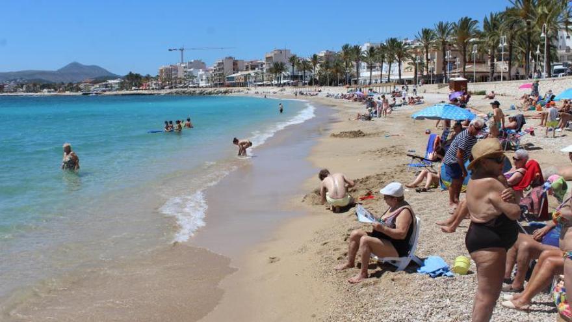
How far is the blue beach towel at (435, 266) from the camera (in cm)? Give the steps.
Endpoints: (417, 271), (452, 271)
Actual span ≈ 37.2 cm
Apparent span = 452 - 417 = 35 px
Focal length ≈ 480 px
Distance = focal length * actual span / apparent span = 480 * 37.2 / 35 = 510.2 cm
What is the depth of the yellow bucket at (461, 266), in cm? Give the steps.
Endpoints: (461, 255), (461, 275)
Actual span ≈ 19.8 cm
Apparent span = 275 - 255 = 20 px
Distance = focal length * actual span / apparent span = 480 * 19.8 / 20 = 475.2 cm
